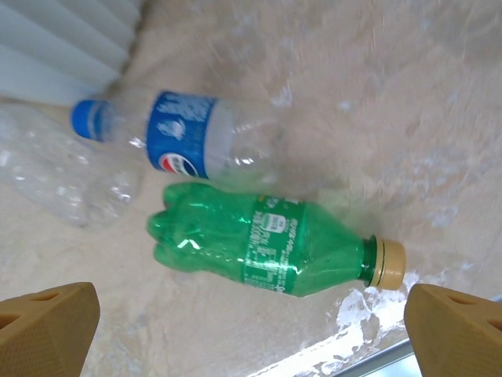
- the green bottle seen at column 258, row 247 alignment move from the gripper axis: right: 0.4 centimetres, then down: 3.9 centimetres
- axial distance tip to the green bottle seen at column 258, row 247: 7.5 centimetres
